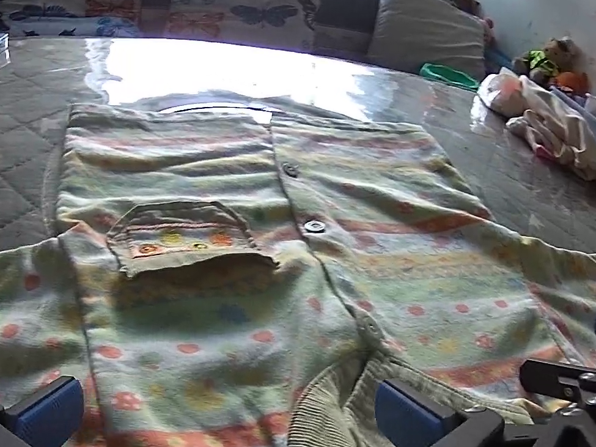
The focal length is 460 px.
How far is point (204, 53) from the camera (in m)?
0.53
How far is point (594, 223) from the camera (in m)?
0.39
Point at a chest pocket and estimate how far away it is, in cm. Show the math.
Pixel: (174, 234)
Edges: (108, 243), (250, 232)
Apparent size = √((250 - 108)² + (243 - 232)²) = 142 px
Actual size ≈ 8.4 cm
Distance = focal length × actual size / apparent size = 460 × 8.4 / 142 = 27.2 cm
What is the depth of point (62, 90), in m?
0.40
